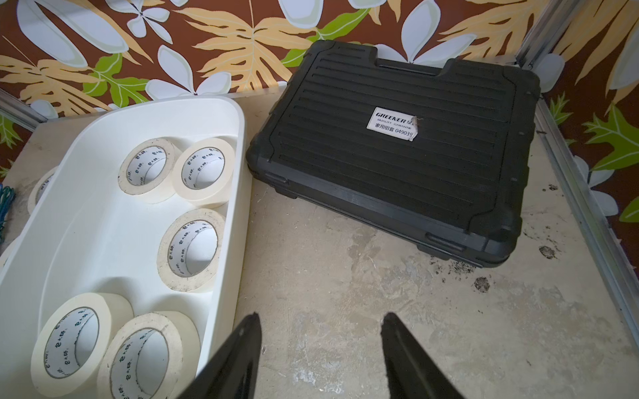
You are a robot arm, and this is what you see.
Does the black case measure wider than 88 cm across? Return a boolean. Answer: false
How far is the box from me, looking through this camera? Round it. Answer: About 31 cm from the camera.
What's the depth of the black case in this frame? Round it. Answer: 29 cm.
